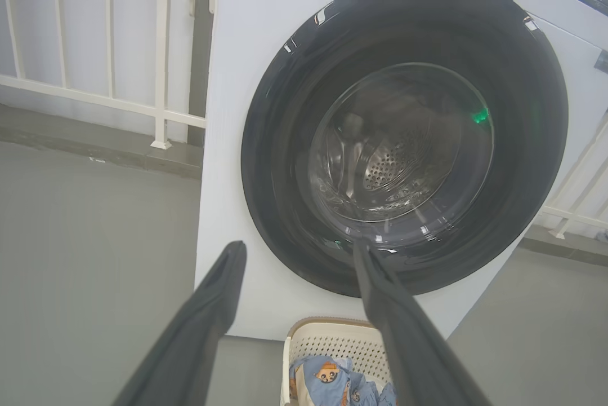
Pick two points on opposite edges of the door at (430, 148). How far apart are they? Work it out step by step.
Physical size ≈ 46.8 cm
Opposite edges: (241, 148), (563, 148)
Size in pixels = 563 - 241 = 322 px
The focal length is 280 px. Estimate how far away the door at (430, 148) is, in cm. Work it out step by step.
Depth = focal length × physical size / size in pixels = 280 × 46.8 / 322 = 40.7 cm
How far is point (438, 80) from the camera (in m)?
0.391
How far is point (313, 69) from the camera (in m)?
0.342
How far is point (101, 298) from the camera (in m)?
0.624
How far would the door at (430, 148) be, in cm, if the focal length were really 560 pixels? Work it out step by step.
Depth = focal length × physical size / size in pixels = 560 × 46.8 / 322 = 81.4 cm
